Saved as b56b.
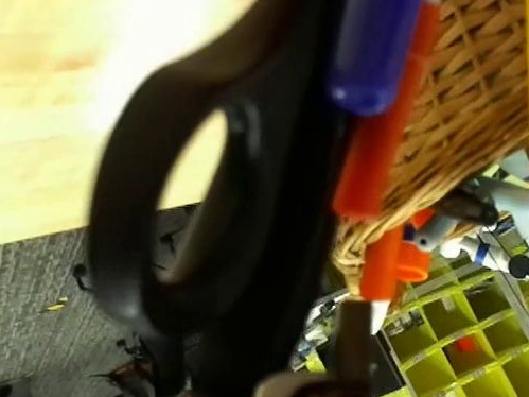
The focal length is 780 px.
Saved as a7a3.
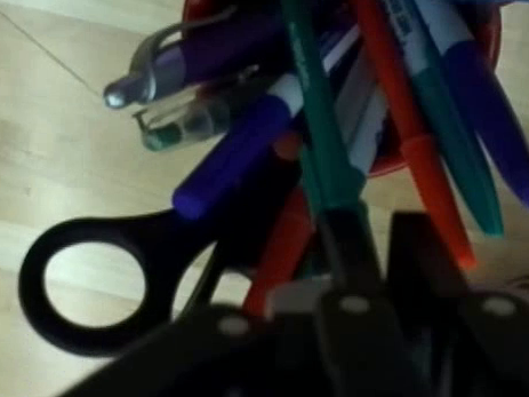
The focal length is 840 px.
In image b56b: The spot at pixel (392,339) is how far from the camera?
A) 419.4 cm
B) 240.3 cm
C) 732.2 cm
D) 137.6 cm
A
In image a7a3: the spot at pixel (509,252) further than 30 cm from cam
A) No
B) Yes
B
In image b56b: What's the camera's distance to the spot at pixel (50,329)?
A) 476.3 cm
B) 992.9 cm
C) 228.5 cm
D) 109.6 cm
A
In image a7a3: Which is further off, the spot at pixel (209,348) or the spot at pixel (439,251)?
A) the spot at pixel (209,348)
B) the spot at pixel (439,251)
B
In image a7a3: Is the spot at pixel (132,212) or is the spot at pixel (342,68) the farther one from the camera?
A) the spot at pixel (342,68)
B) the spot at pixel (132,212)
B
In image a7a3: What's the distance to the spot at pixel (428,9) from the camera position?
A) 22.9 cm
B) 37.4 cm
A
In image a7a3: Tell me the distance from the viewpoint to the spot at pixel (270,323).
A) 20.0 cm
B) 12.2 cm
B
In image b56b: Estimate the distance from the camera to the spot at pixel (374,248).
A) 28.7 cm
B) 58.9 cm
A
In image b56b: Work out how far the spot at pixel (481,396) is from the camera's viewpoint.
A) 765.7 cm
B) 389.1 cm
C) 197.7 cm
B
